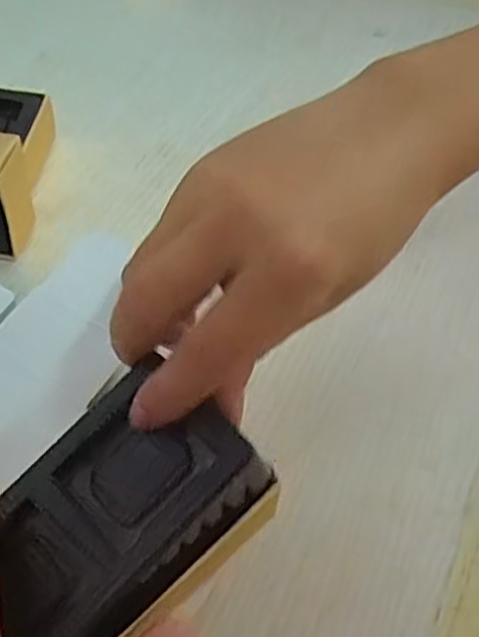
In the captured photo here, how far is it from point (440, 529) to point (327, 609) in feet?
0.18

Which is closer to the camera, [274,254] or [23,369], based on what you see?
[274,254]

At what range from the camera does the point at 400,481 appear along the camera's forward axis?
0.29 meters

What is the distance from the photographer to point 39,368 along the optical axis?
278mm

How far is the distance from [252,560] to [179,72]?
0.29 meters

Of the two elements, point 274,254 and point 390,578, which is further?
point 390,578

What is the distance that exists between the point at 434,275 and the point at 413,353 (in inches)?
1.92

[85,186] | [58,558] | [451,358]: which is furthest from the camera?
[85,186]

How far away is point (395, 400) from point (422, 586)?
0.07 m

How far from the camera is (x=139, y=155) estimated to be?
1.283ft

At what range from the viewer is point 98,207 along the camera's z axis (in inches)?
14.40

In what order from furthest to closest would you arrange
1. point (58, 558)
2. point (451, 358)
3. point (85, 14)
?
point (85, 14) → point (451, 358) → point (58, 558)

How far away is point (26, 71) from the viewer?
429mm

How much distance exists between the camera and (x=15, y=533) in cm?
20.5

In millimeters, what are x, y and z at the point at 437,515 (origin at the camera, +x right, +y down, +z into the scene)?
(78, 77, 288)

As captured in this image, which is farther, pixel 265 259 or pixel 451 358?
pixel 451 358

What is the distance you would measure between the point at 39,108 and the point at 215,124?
3.96 inches

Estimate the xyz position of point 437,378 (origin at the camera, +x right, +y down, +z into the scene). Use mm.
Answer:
(88, 26, 322)

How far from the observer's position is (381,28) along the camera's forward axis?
47.3 cm

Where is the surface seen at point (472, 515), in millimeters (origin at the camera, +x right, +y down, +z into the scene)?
(91, 77, 289)

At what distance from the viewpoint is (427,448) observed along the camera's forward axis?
11.89 inches

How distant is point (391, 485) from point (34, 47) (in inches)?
13.49

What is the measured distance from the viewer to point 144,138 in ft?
1.30
